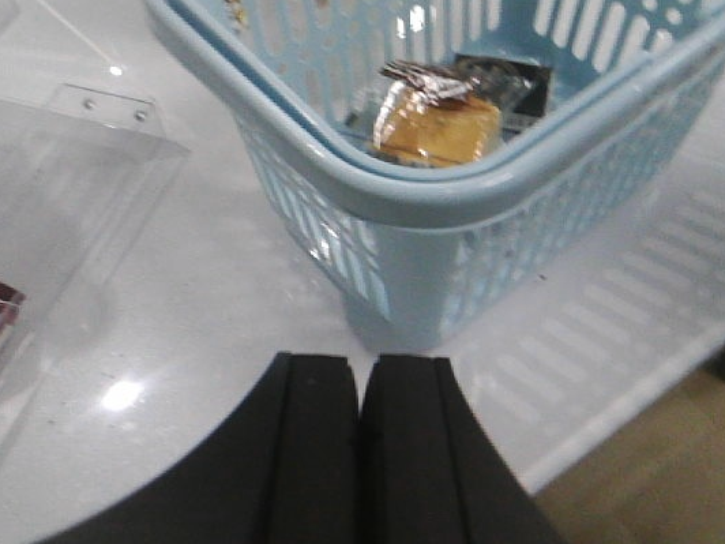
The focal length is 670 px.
Q1. How far away does the spot at pixel (194,216) sit from the point where this was shot (inches)?
A1. 18.6

Q2. Which is closer: the spot at pixel (601,521), the spot at pixel (679,100)?
A2. spot at pixel (679,100)

Q3. For this image, is the camera closer to the spot at pixel (618,146) or not, when compared with the spot at pixel (462,539)? Reply YES or NO.
A3. NO.

Q4. Compute the norm of the vector from the spot at pixel (319,483) to the spot at pixel (408,296). Answer in inches.
A4. 10.1

Q5. what is distance of the spot at pixel (319,483) to the camera
Answer in inches.
A5. 3.3

Q6. Tell me how far into the scene the spot at pixel (408,296) sits, measured from the camera. Answer in inches.
A6. 13.3

Q7. The spot at pixel (462,539) and the spot at pixel (601,521): distance (inches)?
A7. 45.2

Q8. Measure the straight-line distance from the spot at pixel (194,216) to the spot at pixel (679,100). Answer in inches.
A8. 12.4

